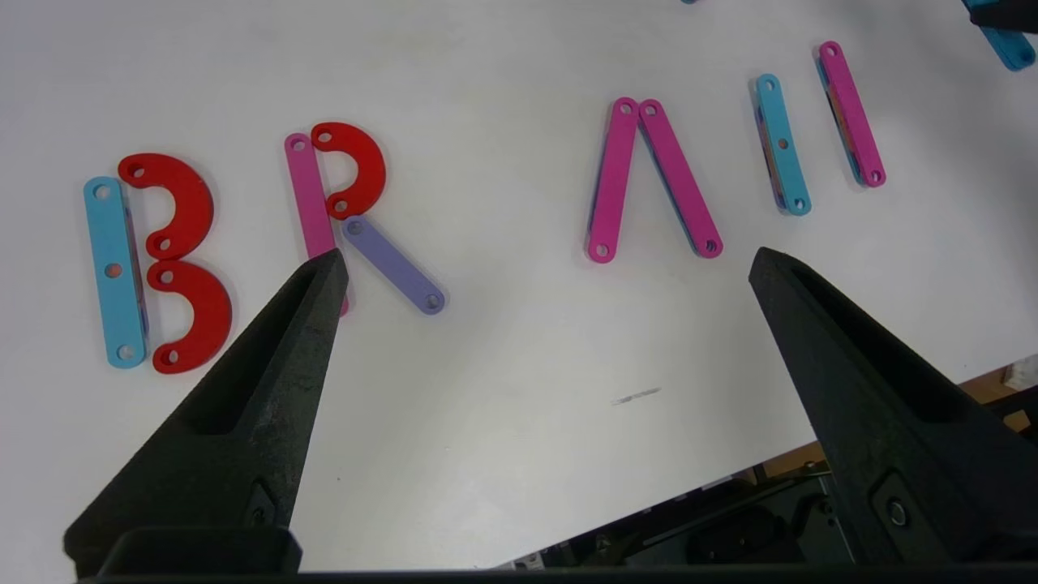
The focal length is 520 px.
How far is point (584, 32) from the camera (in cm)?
41.5
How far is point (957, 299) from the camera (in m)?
0.431
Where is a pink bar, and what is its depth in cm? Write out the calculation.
Location: (690, 203)
Opposite edges: (645, 100), (713, 257)
Span in pixels = √((713 − 645)² + (257 − 100)²) = 171 px
Physical span ≈ 13.2 cm
Distance = focal length × physical span / span in pixels = 520 × 13.2 / 171 = 40.1 cm
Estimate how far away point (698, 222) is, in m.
0.391
